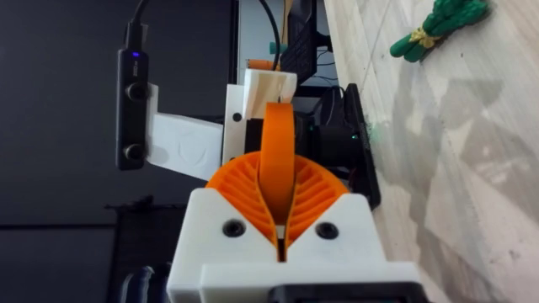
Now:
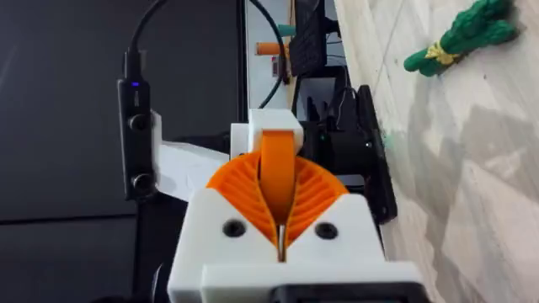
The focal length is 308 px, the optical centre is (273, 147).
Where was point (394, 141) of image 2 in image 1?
[379, 132]
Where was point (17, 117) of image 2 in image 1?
out of view
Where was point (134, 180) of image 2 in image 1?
[126, 150]
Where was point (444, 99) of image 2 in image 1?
[425, 82]
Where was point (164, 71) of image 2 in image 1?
[155, 82]
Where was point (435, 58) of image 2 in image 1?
[418, 41]
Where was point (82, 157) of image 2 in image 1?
[63, 163]
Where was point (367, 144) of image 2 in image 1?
[353, 136]
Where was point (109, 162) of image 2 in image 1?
[91, 169]
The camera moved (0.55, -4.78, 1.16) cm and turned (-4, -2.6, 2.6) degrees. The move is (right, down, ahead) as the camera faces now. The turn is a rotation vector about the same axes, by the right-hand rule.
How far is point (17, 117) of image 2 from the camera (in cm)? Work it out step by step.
In image 1: out of view, so can't triangulate
Depth by eye ≈ 203.8 cm
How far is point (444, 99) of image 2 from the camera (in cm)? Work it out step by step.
In image 1: (425, 82)
Lens distortion: small
Corrected for the turn = (425, 82) rotated by (4, 2.6, -2.6) degrees = (442, 50)
Disparity in y = 50 − 99 = -49 px
Pixels from centre = 50 − 147 = -97 px
Depth = (focal length × move down − pixels from centre × move ahead) ÷ disparity = (308 × (-4.78) − (-97) × 1.16) ÷ (-49) = (-1472.24 − (-112.52)) ÷ (-49) = -1359.72 ÷ (-49) = 27.7 cm
